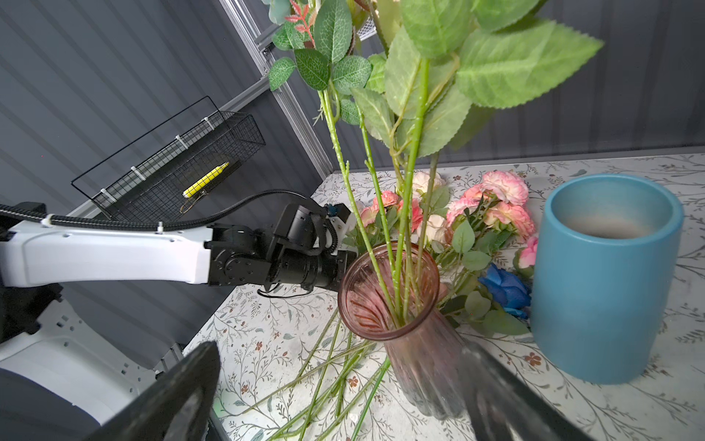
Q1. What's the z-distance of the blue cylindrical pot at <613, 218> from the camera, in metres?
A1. Somewhere near 0.214 m.

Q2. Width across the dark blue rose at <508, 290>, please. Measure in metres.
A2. Looks like 0.039 m.

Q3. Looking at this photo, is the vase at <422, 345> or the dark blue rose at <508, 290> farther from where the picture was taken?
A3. The more distant is the dark blue rose.

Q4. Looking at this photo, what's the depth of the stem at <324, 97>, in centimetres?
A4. Depth: 23.3 cm.

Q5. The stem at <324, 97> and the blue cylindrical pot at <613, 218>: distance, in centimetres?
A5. ~27.4 cm

